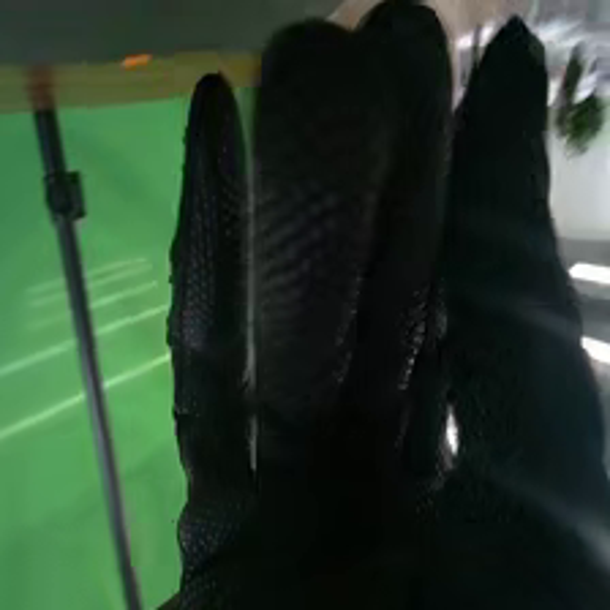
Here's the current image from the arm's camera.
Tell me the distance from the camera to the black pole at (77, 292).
37.4 centimetres.

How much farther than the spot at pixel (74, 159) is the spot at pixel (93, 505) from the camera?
15.3 centimetres.

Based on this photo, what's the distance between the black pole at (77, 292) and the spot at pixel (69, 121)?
84.5 centimetres.

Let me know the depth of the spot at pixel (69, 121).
98.4 centimetres.

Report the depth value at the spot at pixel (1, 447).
99.5 centimetres.

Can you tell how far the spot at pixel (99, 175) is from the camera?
104.0 centimetres.

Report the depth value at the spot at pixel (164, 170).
113.5 centimetres.

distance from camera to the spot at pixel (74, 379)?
108.3 centimetres.

